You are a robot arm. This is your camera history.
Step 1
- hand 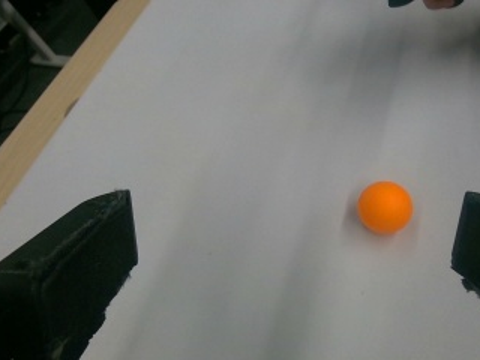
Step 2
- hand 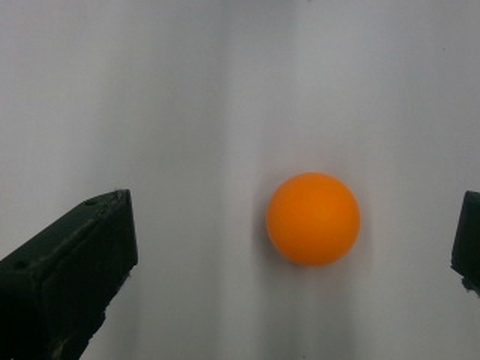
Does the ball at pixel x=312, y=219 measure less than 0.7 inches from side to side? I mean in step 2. No
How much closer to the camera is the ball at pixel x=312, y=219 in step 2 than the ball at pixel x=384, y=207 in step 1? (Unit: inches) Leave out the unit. 4.3
